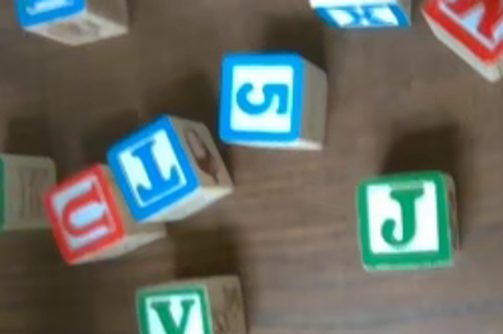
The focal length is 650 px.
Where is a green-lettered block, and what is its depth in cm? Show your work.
Location: (407, 215)
Endpoints: (360, 223), (456, 219)
Apparent size = sqrt((456 - 360)^2 + (223 - 219)^2) = 96 px
Physical size: about 3.2 cm
Distance from the camera = focal length * physical size / apparent size = 650 * 3.2 / 96 = 21.7 cm
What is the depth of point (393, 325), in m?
0.248
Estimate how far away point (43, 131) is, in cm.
28.5
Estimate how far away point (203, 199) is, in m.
0.250
